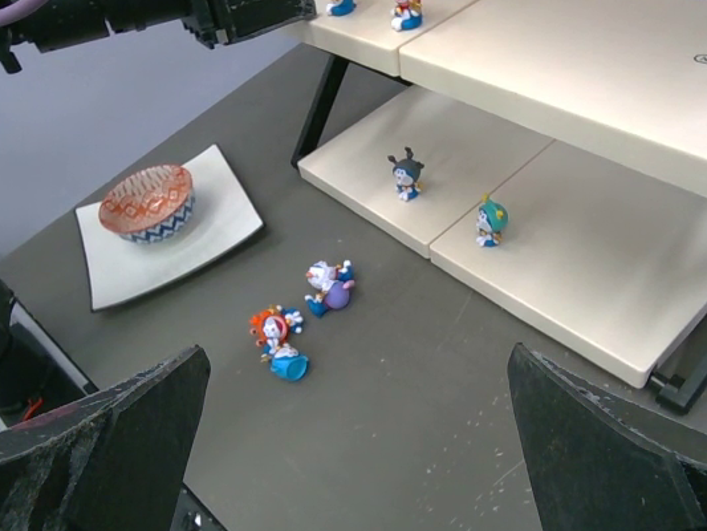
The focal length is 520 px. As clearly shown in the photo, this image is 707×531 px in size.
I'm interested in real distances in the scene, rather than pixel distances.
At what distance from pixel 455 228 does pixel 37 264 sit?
1.797 feet

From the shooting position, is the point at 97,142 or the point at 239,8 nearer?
the point at 239,8

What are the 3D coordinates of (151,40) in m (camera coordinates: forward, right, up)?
(0.802, -0.304, 0.338)

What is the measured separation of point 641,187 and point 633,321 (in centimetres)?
16.9

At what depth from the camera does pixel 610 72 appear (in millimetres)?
307

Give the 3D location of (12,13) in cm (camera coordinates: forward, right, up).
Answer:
(31.8, -20.2, 14.9)

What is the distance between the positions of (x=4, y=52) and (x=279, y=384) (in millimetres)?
325

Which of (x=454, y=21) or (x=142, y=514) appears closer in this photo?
(x=142, y=514)

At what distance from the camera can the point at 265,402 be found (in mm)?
477

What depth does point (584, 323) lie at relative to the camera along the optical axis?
0.422 meters

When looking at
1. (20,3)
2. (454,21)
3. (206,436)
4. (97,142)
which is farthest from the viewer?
(97,142)

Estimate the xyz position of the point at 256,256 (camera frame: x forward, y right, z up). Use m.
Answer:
(0.606, -0.112, 0.009)

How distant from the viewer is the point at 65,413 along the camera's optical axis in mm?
95

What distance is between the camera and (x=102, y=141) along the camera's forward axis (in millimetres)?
809

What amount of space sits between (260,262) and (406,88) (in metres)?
0.352

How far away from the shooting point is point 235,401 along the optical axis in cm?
48.6

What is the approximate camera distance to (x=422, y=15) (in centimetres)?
40.3

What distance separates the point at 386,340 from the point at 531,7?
29.9 centimetres

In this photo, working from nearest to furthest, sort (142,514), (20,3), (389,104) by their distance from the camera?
(142,514) < (20,3) < (389,104)

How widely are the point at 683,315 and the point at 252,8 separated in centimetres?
41.4

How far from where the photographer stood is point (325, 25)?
0.426 metres

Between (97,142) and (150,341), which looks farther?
(97,142)

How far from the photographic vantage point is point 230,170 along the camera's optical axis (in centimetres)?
70.6
